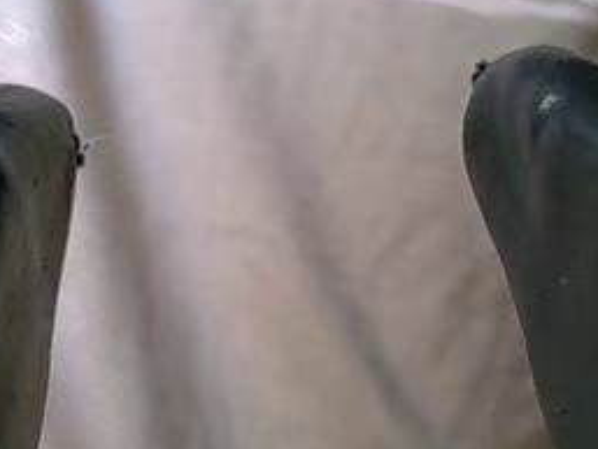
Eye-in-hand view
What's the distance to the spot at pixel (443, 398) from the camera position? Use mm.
It's 203 millimeters away.
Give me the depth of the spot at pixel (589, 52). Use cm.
24.1 centimeters from the camera.
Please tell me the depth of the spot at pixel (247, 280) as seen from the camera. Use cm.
Roughly 22.4 centimeters.
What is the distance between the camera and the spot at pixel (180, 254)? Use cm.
About 23.0 centimeters from the camera.
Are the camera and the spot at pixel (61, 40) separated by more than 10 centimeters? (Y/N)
Y.
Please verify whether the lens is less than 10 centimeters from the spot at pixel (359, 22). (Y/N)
N.
